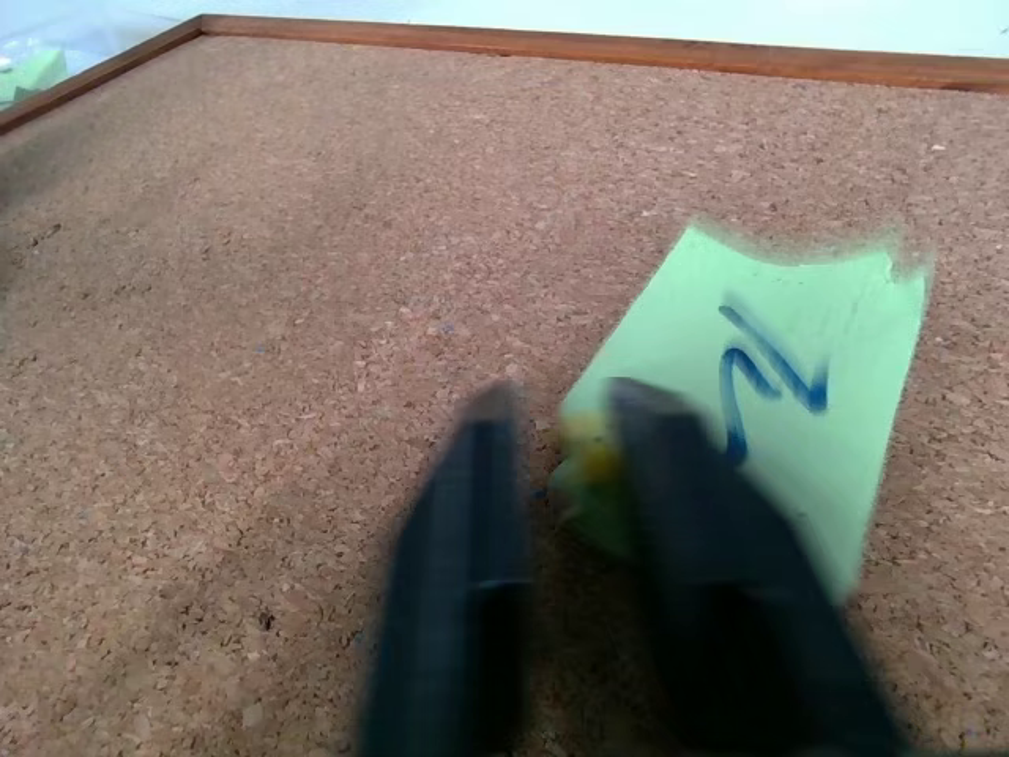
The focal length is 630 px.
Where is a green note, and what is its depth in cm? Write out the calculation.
Location: (790, 355)
Edges: (593, 358), (890, 432)
Apparent size = √((890 − 593)² + (432 − 358)²) = 306 px
True size ≈ 5.2 cm
Depth = focal length × true size ÷ apparent size = 630 × 5.2 ÷ 306 = 10.7 cm
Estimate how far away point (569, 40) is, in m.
0.24
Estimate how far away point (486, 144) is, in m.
0.19
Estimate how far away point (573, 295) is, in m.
0.14
